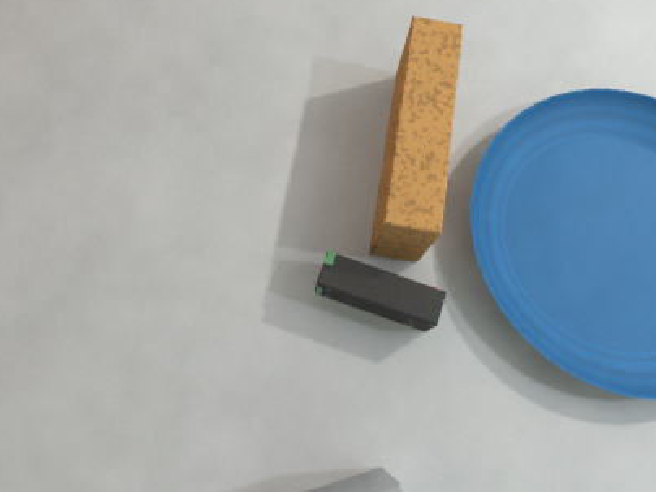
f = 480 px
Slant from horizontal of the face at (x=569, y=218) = 0 degrees
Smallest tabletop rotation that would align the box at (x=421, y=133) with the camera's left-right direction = 81 degrees
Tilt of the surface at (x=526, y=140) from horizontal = 25 degrees
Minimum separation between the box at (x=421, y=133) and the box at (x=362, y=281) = 1.4 centimeters
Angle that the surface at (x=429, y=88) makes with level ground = 0 degrees
